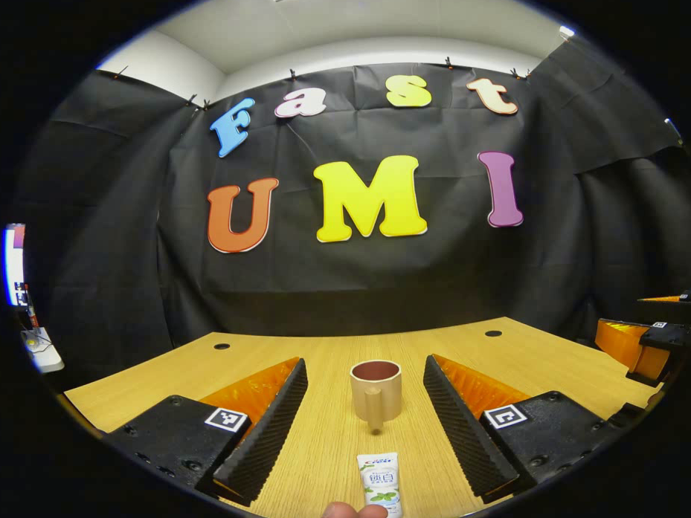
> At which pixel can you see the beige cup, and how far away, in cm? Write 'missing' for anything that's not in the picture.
(375, 390), 23.9 cm
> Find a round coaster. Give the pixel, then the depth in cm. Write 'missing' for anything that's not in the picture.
missing
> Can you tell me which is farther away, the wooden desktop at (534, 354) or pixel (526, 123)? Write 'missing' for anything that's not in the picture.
pixel (526, 123)
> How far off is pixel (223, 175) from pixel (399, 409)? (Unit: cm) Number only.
93.4
